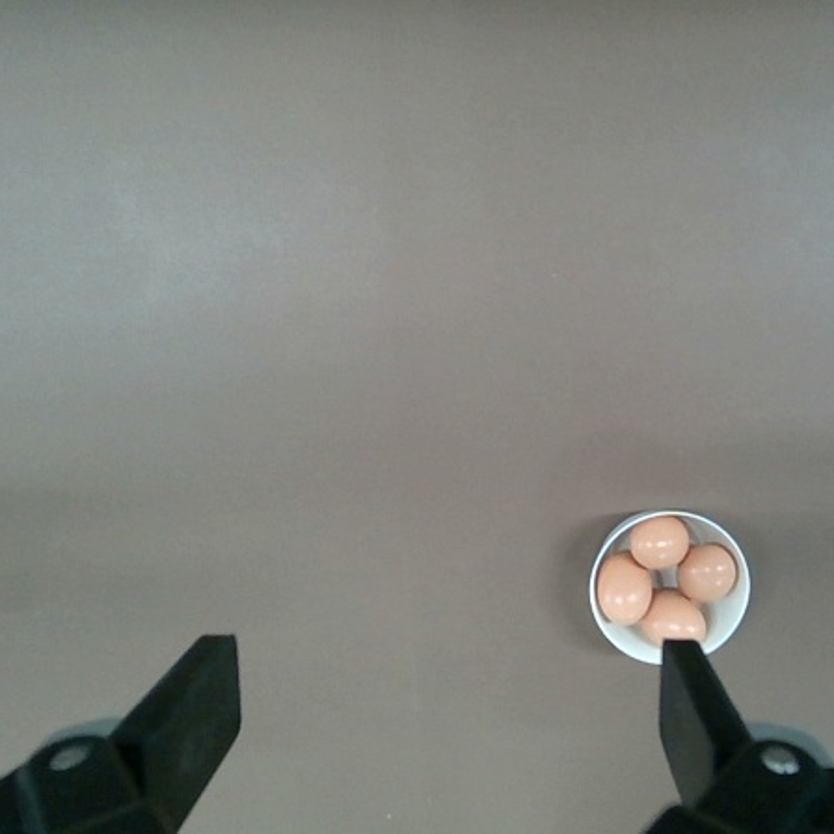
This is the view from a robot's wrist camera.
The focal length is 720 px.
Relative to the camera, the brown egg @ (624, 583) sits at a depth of 53 centimeters.
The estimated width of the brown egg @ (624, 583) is 4 centimeters.
